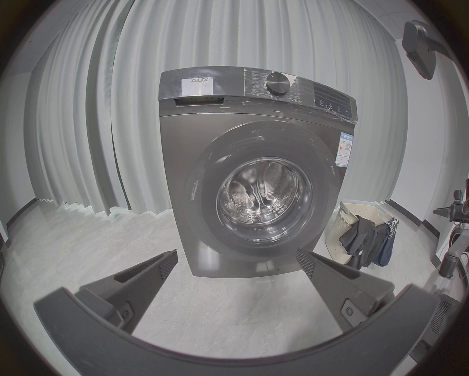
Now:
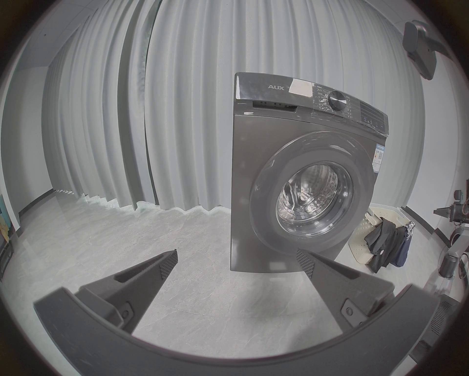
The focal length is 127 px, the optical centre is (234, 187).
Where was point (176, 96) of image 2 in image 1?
[139, 99]
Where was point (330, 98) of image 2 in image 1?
[267, 81]
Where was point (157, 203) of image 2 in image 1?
[129, 208]
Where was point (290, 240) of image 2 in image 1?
[243, 246]
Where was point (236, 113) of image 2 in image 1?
[162, 114]
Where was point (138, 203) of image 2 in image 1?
[112, 209]
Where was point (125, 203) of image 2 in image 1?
[99, 210]
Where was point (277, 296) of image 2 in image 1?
[241, 302]
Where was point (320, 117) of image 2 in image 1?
[255, 105]
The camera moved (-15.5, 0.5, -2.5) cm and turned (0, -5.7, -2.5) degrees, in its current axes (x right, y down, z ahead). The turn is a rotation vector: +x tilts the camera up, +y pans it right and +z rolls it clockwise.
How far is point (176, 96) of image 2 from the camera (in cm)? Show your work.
In image 1: (139, 99)
Lens distortion: too large to triangulate
Depth ≈ 72.7 cm
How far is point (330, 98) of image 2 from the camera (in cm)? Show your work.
In image 1: (267, 81)
Lens distortion: too large to triangulate
Depth ≈ 25.3 cm
